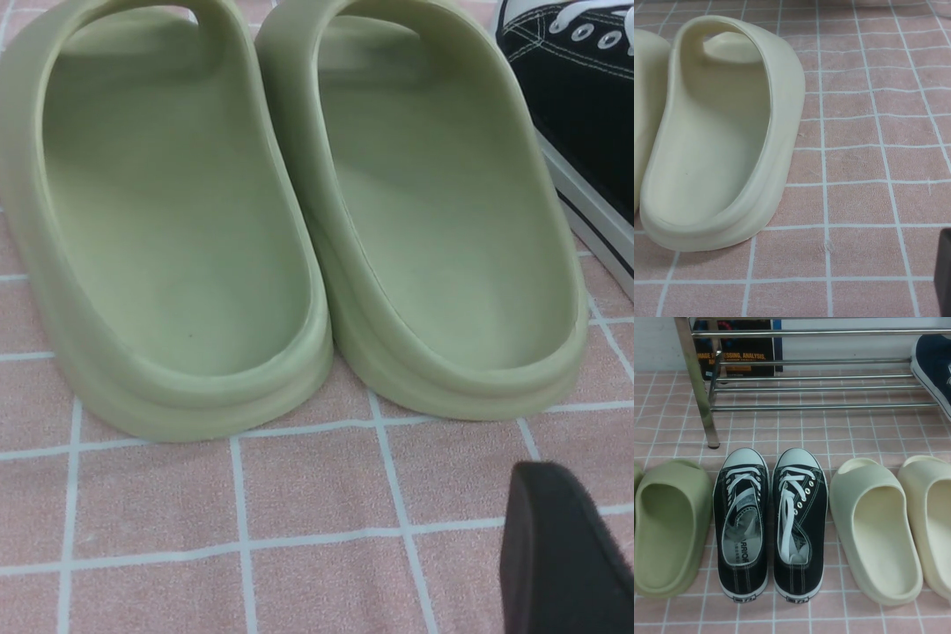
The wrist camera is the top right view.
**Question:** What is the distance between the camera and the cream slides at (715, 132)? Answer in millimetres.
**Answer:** Roughly 321 mm.

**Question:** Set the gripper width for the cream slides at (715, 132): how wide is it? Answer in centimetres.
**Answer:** Roughly 10.0 cm.

